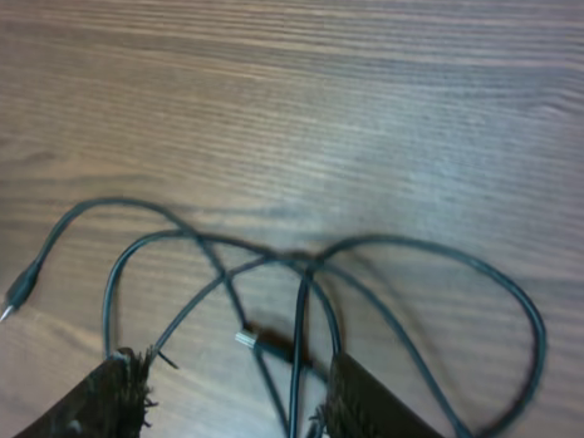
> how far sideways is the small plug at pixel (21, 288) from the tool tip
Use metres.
left: 0.164
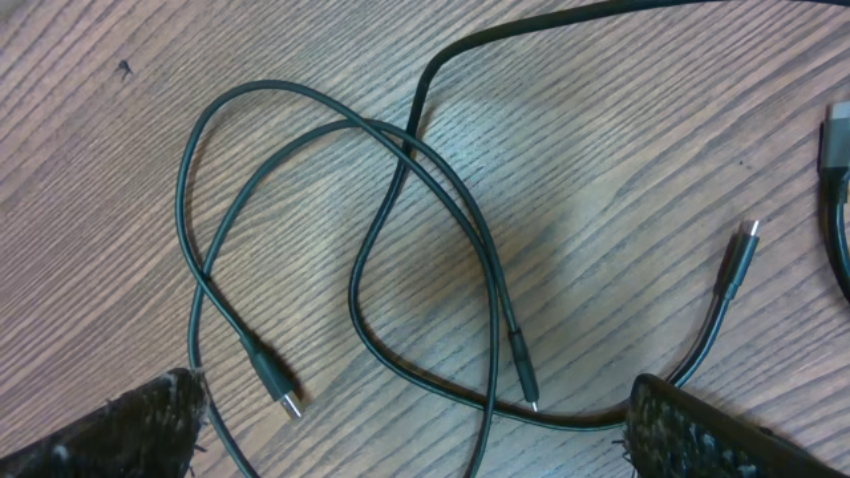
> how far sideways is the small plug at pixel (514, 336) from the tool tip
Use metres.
right: 0.044
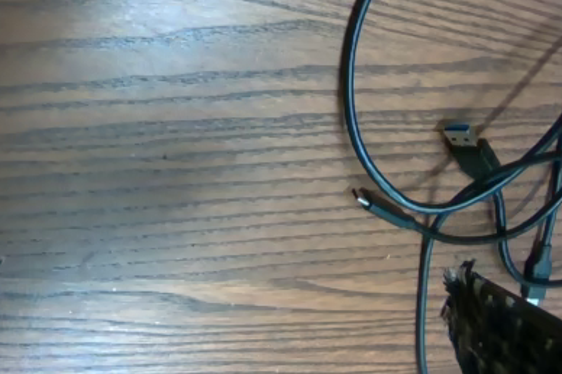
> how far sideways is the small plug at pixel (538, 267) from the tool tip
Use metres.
right: 0.177
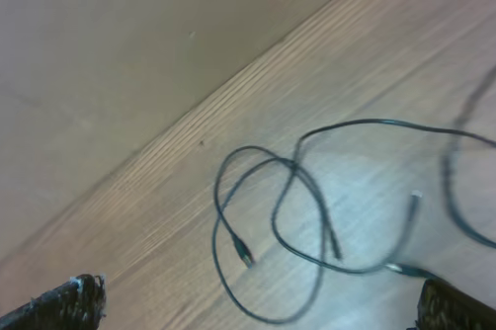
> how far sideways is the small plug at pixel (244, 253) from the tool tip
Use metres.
left: 0.029
